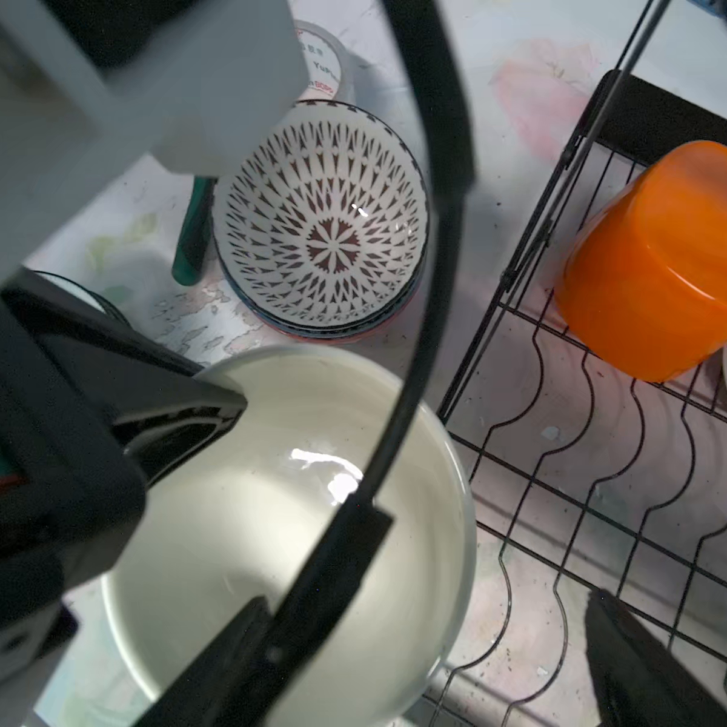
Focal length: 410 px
in the photo, which way should the gripper shift sideways to get out of the way of the patterned bowl at <319, 213>?
right

In the camera frame, which vertical direction should the end effector take to avoid the patterned bowl at <319, 213>: down or up?
down

